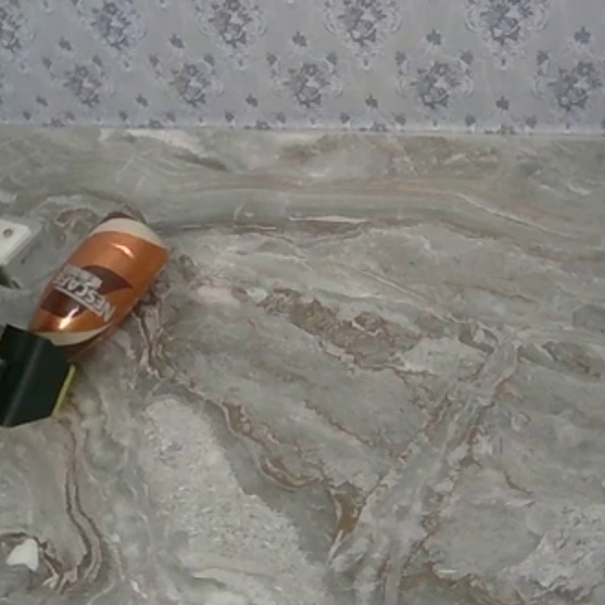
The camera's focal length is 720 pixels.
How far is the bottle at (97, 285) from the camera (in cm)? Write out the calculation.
Real span ≈ 5.7 cm
Edges: (66, 260), (129, 310)
Apparent span = √((129 - 66)² + (310 - 260)²) = 80 px
Distance = focal length · real span / apparent span = 720 · 5.7 / 80 = 51.3 cm
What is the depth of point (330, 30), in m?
0.605
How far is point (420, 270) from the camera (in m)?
0.536
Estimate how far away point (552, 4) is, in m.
0.546
